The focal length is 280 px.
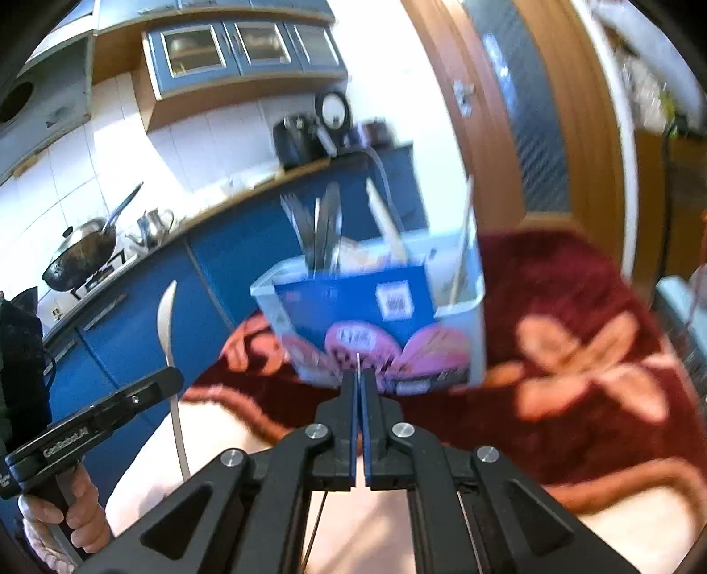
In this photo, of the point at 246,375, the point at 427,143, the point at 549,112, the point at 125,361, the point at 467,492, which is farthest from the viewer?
the point at 427,143

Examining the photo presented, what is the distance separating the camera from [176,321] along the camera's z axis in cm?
60.7

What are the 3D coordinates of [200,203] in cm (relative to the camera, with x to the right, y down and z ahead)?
(-58.4, -33.0, 89.8)

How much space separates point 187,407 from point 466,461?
0.349 meters

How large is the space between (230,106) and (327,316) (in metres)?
1.440

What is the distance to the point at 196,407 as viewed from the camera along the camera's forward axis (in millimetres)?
278

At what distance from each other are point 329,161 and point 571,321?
0.948 metres

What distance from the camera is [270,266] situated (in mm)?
820

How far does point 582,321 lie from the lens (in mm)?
199

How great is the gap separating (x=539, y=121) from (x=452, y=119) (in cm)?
43.5

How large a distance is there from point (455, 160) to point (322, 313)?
4.525 feet

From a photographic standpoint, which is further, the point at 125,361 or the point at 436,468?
the point at 125,361

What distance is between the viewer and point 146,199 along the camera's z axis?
0.867m

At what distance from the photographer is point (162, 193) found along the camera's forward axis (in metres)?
0.921

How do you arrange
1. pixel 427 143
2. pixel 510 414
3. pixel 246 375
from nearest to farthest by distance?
1. pixel 510 414
2. pixel 246 375
3. pixel 427 143

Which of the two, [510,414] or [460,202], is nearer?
[510,414]

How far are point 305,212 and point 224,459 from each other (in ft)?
0.699

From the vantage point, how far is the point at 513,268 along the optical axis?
31.7 cm

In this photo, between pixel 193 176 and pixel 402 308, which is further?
pixel 193 176

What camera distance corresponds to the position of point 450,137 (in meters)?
1.199

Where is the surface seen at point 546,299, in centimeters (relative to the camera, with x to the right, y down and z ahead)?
(20.9, 1.0, 24.3)

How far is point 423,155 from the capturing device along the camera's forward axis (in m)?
1.346

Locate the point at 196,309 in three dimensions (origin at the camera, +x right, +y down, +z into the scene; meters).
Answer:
(-0.423, 0.055, 0.650)
